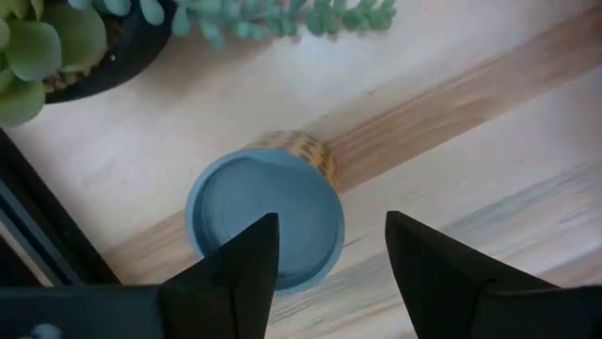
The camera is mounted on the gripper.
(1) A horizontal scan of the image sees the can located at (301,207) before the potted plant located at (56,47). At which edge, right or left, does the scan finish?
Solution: Left
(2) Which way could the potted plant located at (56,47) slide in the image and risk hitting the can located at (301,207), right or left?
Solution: Right
